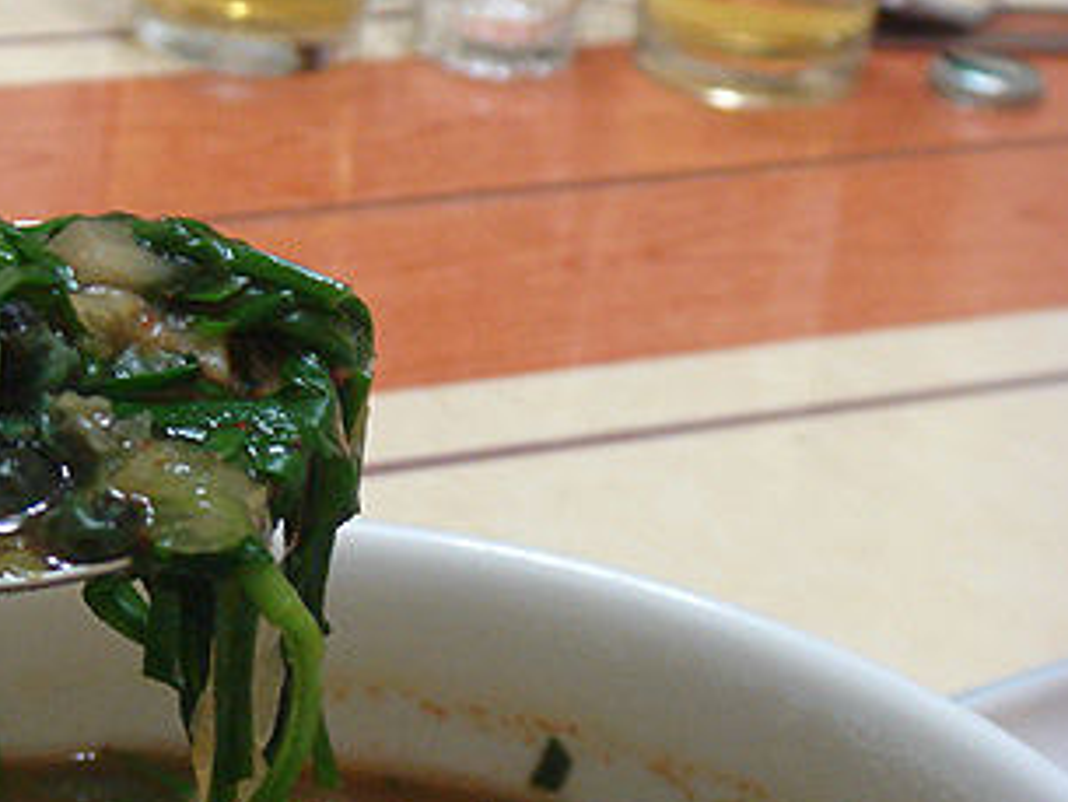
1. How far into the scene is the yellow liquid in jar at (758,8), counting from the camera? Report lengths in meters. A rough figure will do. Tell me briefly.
The camera is 0.93 m from the yellow liquid in jar at (758,8).
